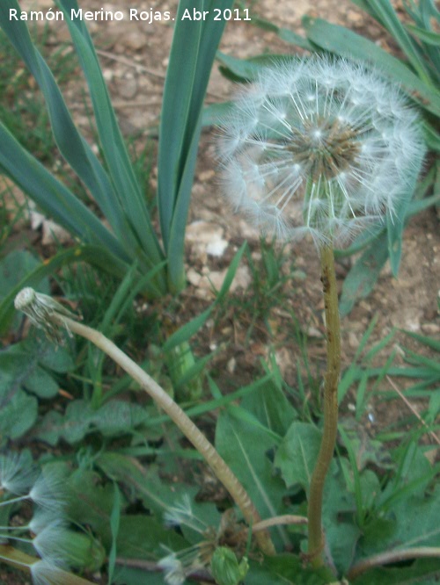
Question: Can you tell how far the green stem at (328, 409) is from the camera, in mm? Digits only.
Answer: 229

